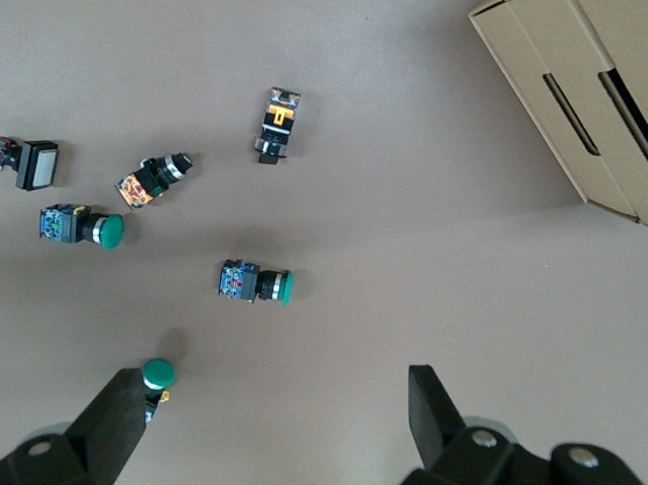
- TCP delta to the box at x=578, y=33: Right by 196 millimetres, up by 162 millimetres and forward by 154 millimetres.
